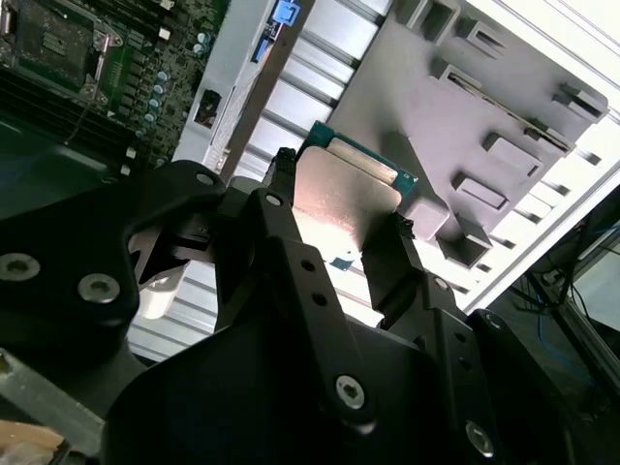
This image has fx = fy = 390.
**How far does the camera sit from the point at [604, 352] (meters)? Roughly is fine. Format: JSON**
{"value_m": 1.13}

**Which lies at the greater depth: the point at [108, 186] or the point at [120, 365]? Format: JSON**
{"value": "point at [108, 186]"}

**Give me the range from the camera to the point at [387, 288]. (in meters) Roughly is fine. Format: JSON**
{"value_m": 0.13}

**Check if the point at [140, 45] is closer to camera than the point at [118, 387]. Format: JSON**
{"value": false}

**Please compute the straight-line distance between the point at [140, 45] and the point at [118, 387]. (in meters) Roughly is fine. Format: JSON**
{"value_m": 0.34}

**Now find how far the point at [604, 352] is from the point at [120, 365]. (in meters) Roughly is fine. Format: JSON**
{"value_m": 1.44}

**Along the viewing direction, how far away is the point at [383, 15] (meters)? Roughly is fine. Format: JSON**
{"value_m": 0.32}

